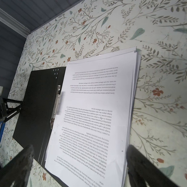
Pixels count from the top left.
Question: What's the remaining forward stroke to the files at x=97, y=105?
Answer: 147 mm.

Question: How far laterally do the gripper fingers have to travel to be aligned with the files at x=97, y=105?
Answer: Right: 44 mm.

